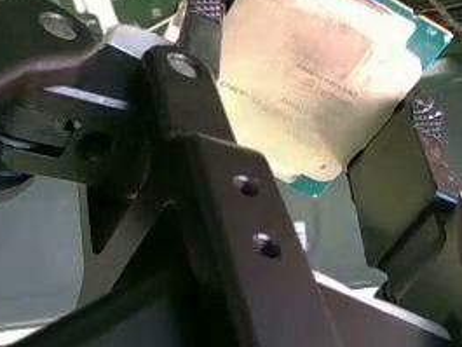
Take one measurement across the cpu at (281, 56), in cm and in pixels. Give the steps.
Actual size ≈ 4.0 cm
Endpoints: (223, 22), (388, 119)
Size in the image = √((388 - 223)² + (119 - 22)²) = 191 px
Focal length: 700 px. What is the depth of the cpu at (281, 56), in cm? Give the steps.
Distance from the camera = focal length · actual size / size in the image = 700 · 4.0 / 191 = 14.7 cm
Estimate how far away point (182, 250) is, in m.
0.084
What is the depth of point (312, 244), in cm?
26.2
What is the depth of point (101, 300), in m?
0.072
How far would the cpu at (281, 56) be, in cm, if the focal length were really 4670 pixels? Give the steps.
Distance from the camera = focal length · actual size / size in the image = 4670 · 4.0 / 191 = 97.8 cm
